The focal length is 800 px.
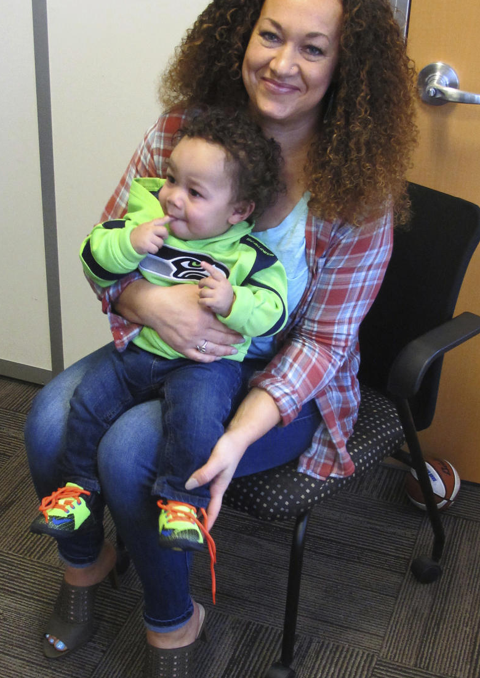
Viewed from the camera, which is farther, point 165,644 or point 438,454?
point 438,454

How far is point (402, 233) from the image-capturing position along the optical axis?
1647mm

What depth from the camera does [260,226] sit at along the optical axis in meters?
1.47

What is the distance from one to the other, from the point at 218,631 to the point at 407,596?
1.44 feet

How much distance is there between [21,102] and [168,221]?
1.01 m

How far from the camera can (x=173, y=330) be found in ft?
4.50

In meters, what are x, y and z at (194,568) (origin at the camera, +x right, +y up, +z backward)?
(-0.11, -0.53, -1.86)

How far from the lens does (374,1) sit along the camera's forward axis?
4.46ft

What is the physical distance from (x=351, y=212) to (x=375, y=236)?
0.21ft

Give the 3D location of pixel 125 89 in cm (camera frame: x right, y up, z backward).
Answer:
(-29, 63, -204)

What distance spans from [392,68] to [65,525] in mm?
972

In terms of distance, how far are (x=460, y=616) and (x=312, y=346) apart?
77 centimetres

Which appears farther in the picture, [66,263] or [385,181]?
[66,263]

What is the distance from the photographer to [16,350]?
2.49 metres

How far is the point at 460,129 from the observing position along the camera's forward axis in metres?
1.81

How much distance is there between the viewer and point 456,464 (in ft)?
7.11

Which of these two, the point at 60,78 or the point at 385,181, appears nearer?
the point at 385,181

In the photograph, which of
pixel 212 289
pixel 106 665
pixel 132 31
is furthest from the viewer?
pixel 132 31

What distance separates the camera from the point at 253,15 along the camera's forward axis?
1464mm

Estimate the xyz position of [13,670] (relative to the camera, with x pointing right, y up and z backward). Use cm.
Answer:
(-45, -66, -159)

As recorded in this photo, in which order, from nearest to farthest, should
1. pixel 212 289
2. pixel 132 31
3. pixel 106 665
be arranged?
pixel 212 289, pixel 106 665, pixel 132 31

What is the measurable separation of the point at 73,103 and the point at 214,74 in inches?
27.1

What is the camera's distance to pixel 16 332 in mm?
2468
